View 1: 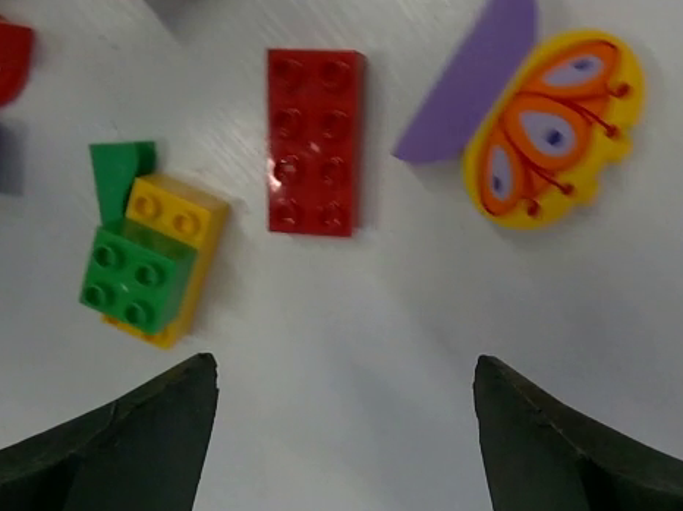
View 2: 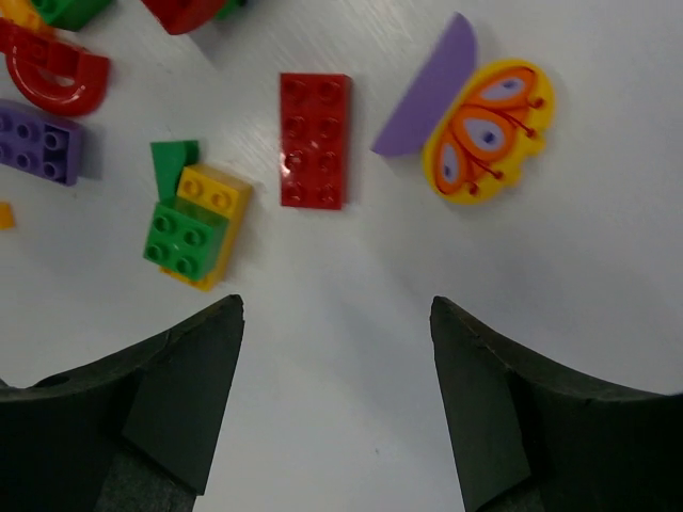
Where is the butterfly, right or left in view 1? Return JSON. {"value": "right"}
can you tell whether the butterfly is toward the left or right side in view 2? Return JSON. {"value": "right"}
